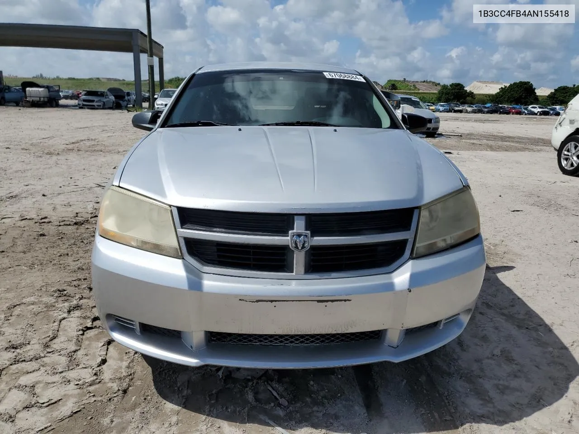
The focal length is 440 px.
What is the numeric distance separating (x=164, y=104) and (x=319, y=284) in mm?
16050

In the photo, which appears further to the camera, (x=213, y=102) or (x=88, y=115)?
(x=88, y=115)

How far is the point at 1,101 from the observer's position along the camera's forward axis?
3038 cm

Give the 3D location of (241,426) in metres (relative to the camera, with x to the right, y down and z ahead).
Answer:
(-0.21, 0.91, 1.90)

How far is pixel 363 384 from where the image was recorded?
2193 millimetres

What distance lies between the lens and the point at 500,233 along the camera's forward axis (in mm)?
4559

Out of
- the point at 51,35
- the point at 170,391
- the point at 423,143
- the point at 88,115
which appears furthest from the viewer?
the point at 51,35

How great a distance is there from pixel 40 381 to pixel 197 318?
1.00 metres

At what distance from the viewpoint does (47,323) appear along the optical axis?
2.61 meters

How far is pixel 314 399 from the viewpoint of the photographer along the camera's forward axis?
2076mm

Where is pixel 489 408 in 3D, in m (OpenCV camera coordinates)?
(0.94, 0.90, 2.06)

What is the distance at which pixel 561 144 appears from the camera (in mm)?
8375

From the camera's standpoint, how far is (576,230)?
468cm

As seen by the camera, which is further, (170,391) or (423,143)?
(423,143)

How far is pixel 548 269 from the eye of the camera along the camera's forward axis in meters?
3.67

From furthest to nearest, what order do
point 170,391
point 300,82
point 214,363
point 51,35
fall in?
point 51,35 → point 300,82 → point 170,391 → point 214,363

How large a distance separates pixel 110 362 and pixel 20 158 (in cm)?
709

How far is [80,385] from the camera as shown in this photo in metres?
2.11

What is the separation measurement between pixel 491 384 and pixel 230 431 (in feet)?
4.37

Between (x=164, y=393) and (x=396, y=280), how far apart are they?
1.22m

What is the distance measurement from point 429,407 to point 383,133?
1578mm

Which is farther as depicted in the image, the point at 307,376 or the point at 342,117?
the point at 342,117

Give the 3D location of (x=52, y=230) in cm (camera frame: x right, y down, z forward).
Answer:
(-224, 13, 416)
